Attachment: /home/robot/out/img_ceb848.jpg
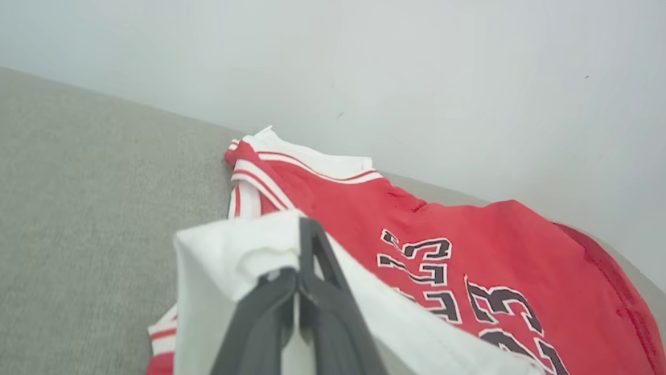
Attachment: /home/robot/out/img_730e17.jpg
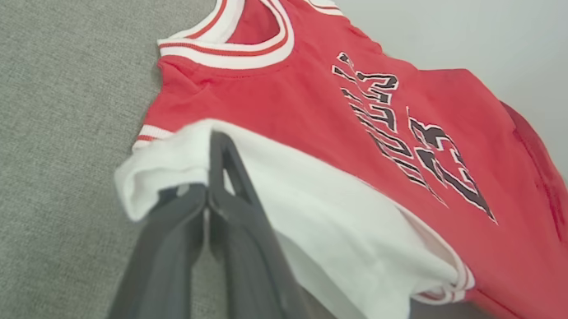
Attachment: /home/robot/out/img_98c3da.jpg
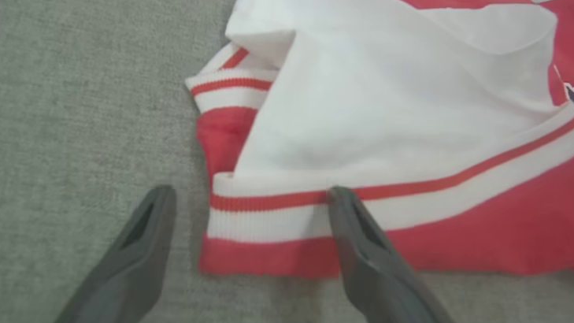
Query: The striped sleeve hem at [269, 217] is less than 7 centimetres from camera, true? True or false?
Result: False.
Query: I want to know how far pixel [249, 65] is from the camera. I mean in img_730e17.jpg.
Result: Roughly 25.7 centimetres.
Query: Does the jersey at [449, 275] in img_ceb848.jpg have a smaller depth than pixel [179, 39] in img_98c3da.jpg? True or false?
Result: False.
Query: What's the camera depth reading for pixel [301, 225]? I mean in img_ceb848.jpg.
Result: Roughly 9.4 centimetres.
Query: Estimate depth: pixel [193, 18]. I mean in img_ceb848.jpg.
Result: Roughly 50.1 centimetres.
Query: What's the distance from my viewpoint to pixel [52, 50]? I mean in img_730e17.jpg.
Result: Roughly 17.5 centimetres.
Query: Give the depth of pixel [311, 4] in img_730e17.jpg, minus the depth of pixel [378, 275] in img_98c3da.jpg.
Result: 30.4 centimetres.
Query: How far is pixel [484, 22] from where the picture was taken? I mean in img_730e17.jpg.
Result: Roughly 72.7 centimetres.
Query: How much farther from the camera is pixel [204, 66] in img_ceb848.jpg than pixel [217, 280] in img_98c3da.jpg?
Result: 43.7 centimetres.
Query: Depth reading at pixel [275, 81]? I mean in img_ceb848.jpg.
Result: Roughly 57.3 centimetres.
